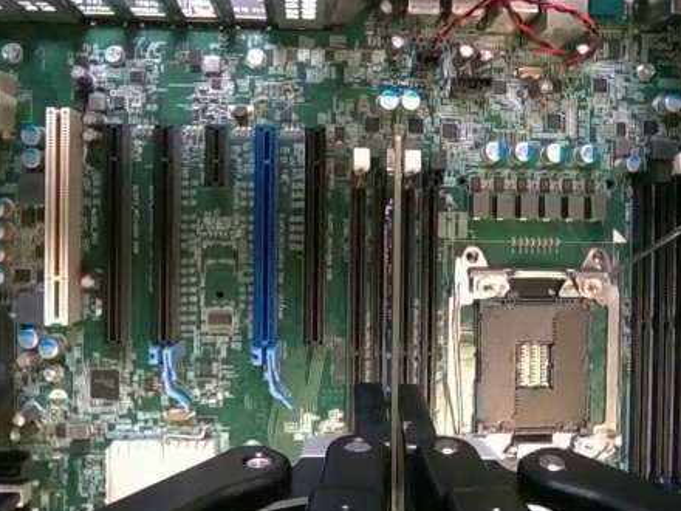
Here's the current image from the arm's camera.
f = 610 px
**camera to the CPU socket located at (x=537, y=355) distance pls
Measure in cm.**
About 26.6 cm from the camera.

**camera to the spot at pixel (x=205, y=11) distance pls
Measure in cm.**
About 23.8 cm from the camera.

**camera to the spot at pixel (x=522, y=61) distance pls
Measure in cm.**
About 26.1 cm from the camera.

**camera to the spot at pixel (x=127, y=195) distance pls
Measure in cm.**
About 24.8 cm from the camera.

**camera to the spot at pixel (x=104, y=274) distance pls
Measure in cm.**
About 24.7 cm from the camera.

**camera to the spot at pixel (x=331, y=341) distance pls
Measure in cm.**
About 26.2 cm from the camera.

